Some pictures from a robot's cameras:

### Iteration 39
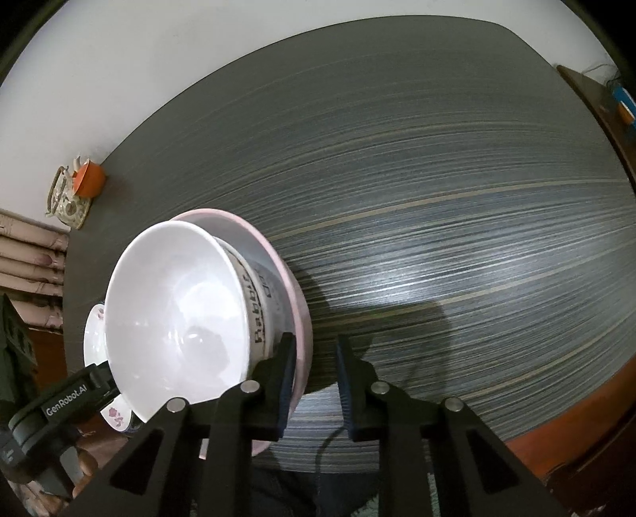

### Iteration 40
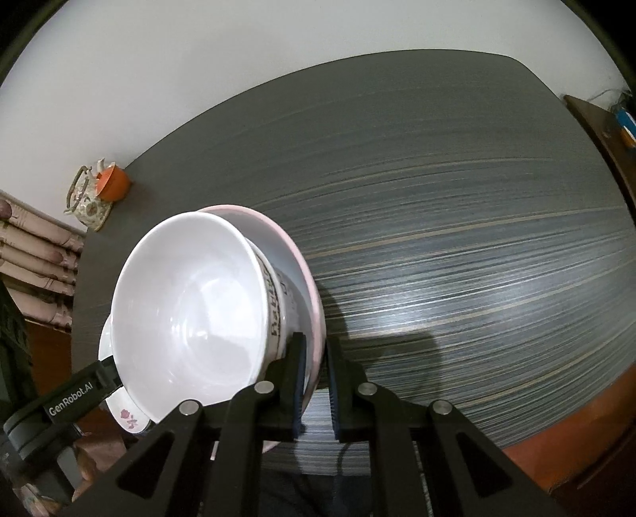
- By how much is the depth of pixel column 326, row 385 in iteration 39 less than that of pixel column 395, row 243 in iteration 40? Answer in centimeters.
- 3.6 cm
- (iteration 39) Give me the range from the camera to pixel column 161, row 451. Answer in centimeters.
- approximately 4.1 cm

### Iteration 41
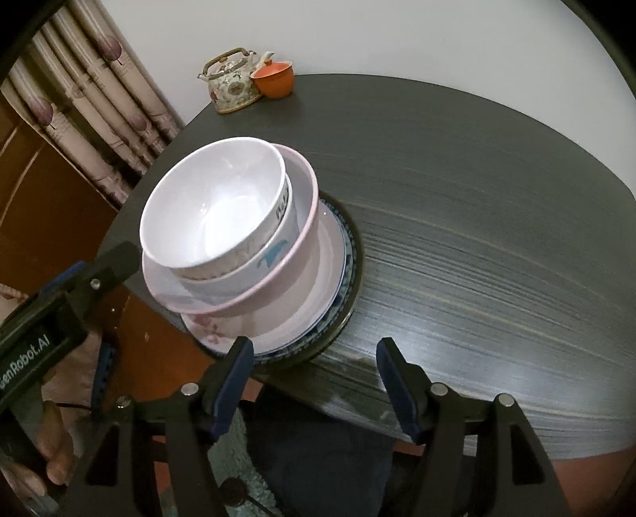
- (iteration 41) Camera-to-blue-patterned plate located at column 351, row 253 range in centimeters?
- approximately 19.1 cm
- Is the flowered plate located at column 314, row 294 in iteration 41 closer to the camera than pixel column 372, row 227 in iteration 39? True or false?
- false
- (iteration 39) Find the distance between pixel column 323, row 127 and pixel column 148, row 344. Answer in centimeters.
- approximately 19.9 cm
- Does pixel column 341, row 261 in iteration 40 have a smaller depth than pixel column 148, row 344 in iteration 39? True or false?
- false
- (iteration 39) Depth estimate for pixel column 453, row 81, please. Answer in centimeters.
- approximately 14.6 cm
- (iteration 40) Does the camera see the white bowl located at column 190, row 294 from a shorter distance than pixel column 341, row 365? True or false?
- false
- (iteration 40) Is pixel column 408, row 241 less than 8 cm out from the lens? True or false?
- false
